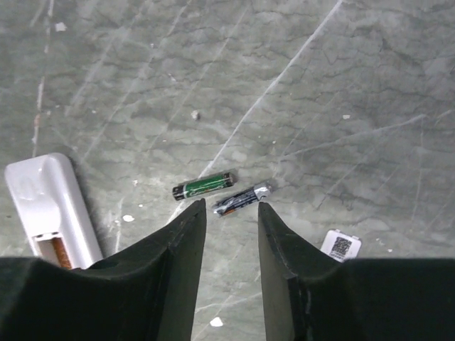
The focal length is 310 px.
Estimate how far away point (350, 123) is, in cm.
19.5
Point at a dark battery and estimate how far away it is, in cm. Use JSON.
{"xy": [248, 197], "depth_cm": 20.6}
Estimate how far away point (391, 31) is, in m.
0.181
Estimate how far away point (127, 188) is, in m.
0.228
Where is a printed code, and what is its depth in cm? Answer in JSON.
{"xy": [342, 244], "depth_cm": 21.1}
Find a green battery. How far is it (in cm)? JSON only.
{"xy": [215, 182], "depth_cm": 20.8}
